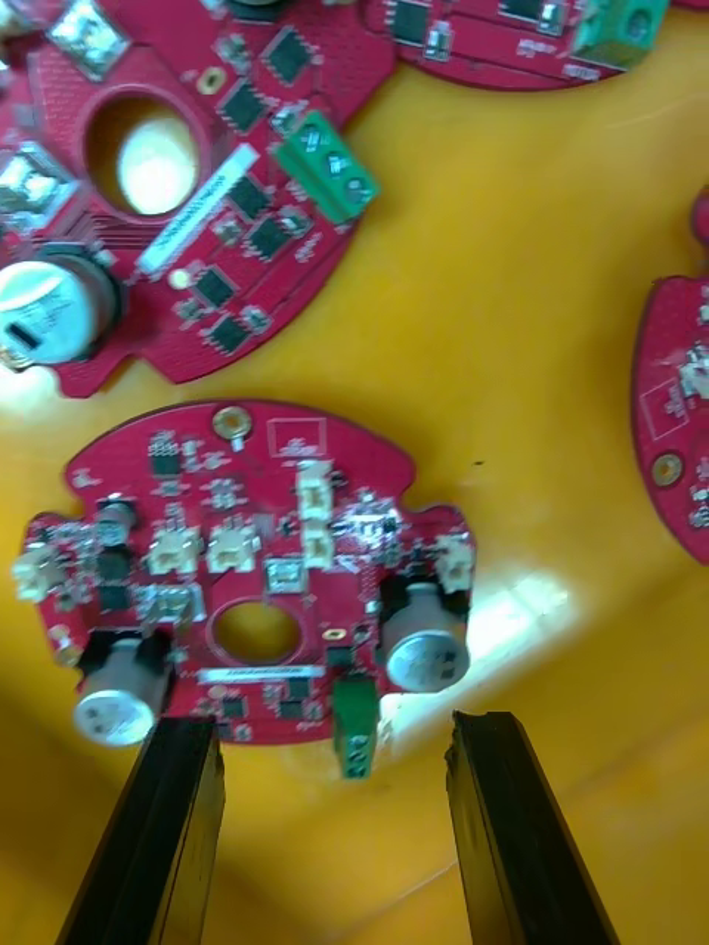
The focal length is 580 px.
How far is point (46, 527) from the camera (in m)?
0.111
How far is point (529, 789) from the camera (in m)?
0.083
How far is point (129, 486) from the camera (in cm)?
10.8
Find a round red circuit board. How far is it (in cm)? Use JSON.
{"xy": [237, 93], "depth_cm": 9.3}
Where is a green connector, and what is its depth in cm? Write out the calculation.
Location: (316, 155)
Edges: (293, 131), (363, 209)
Size in the image = √((363 - 293)² + (209 - 131)²) = 105 px
True size ≈ 1.5 cm
Depth = focal length · true size / size in the image = 580 · 1.5 / 105 = 8.3 cm
